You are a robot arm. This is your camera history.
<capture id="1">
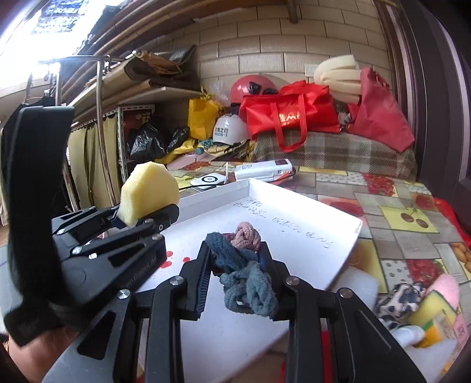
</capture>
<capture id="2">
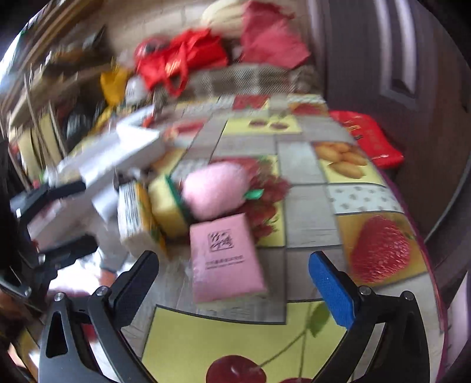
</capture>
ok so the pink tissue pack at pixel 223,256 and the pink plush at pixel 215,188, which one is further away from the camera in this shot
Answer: the pink plush
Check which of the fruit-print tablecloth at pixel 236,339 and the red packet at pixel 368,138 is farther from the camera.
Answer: the red packet
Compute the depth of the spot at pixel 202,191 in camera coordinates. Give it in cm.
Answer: 16.6 centimeters
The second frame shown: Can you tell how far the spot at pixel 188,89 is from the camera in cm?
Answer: 65.2 centimeters
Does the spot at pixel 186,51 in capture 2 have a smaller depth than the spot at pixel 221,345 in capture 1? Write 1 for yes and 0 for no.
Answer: 0
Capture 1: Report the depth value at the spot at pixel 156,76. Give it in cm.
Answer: 65.9 centimeters
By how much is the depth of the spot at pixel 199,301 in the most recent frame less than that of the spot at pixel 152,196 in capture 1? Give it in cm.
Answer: 3.8 centimeters
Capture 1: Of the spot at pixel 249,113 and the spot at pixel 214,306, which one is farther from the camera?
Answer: the spot at pixel 249,113
